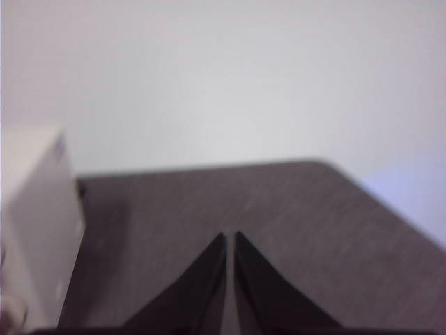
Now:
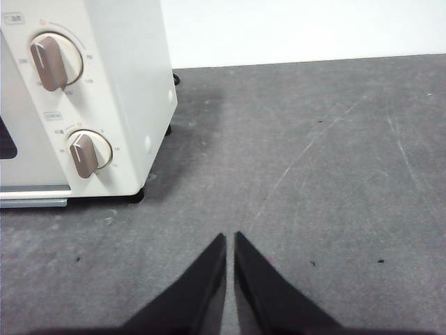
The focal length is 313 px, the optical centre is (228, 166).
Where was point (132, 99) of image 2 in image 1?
[46, 262]
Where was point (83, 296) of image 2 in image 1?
out of view
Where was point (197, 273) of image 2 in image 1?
on the gripper
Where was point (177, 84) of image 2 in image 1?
[85, 192]
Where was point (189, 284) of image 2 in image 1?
on the gripper
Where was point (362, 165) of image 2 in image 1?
hidden
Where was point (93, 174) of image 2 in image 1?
out of view
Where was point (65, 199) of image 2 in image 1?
out of view
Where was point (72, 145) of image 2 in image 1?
out of view
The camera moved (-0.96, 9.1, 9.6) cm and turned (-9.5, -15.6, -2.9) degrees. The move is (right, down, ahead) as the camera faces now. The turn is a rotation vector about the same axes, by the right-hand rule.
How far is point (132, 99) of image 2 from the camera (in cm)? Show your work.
Match in image 1: (46, 262)
Lens distortion: small
Without the rotation = (46, 262) rotated by (9.5, 15.6, 2.9) degrees = (148, 194)
Shift in y = 194 - 99 = 95 px
Pixels from centre = 194 - 166 = 28 px
Depth = (focal length × move down - pixels from centre × move ahead) / shift = (313 × 9.1 - 28 × 9.6) / 95 = (2848.3 - 268.8) / 95 = 2579.5 / 95 = 27.2 cm
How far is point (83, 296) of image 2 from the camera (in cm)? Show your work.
Match in image 1: out of view, so can't triangulate
Depth by eye ≈ 23.7 cm
